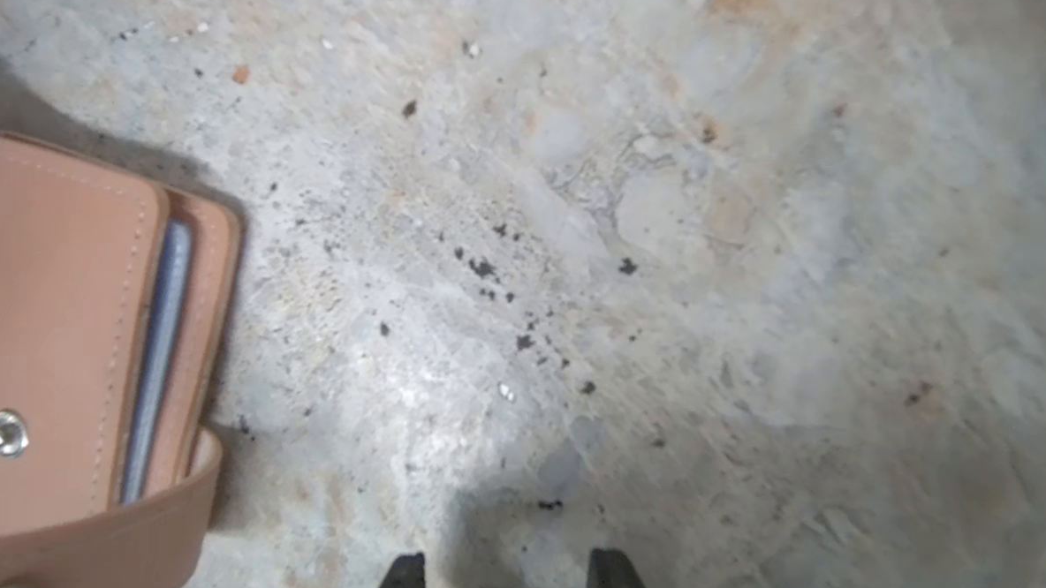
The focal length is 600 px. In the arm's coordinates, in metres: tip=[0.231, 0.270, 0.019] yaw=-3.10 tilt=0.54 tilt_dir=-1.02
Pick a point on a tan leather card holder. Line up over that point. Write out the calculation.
Tan leather card holder: pixel (26, 231)
Going straight down, the gripper lands at: (526, 554)
Gap right in the picture ≈ -0.090 m
Gap up in the picture ≈ 0.052 m
Picture right, in the arm's axes = (cos(yaw), sin(yaw)) = (cos(-3.10), sin(-3.10)) = (-0.999, -0.042)
Picture up, in the arm's axes = (-sin(yaw), cos(yaw)) = (0.042, -0.999)
Move = gap right · picture right + gap up · picture up = -0.090 · (-0.999, -0.042) + 0.052 · (0.042, -0.999) = (0.092, -0.048) m
New position = tip + move = (0.231, 0.270) + (0.092, -0.048) = (0.323, 0.222) m
Length of the move = √(0.092² + (-0.048)²) = 0.104 m
Lined up before the move (within 0.02 m)? 0.104 ≥ 0.02, so no
